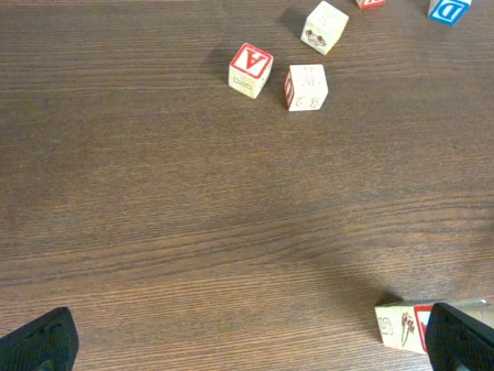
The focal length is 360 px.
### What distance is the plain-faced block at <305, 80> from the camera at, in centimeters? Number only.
31.5

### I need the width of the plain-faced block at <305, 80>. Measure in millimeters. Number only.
39

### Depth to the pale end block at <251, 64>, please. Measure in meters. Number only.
0.315

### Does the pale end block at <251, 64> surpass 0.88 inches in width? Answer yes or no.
Yes.

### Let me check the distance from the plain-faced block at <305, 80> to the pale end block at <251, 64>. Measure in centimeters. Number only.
5.0

